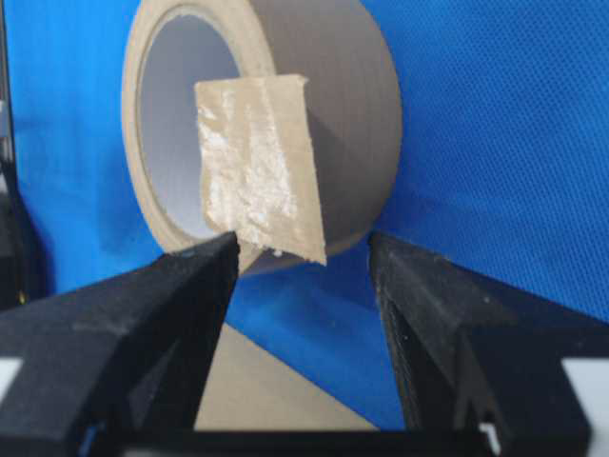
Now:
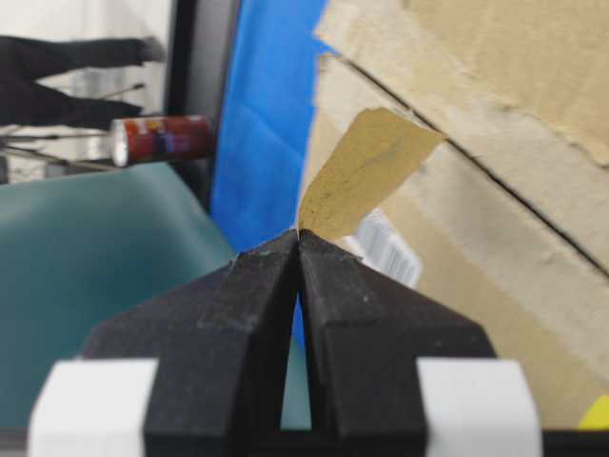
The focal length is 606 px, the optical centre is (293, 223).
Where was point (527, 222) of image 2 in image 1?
out of view
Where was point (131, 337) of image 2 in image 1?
on the gripper
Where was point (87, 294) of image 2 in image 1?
out of view
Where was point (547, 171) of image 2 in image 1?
out of view
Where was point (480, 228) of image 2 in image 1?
out of view
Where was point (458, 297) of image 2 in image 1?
out of view
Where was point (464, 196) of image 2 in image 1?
out of view
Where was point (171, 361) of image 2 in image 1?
on the gripper
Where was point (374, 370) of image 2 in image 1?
on the gripper
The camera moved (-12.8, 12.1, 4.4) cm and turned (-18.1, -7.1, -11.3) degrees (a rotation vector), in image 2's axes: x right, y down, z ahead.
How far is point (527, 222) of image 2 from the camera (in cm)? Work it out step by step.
Same point in image 1: out of view, so can't triangulate
Depth ≈ 17.2 cm
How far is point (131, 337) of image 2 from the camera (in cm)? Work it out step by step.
Same point in image 1: it moves with the camera, so can't triangulate
Depth ≈ 7.0 cm
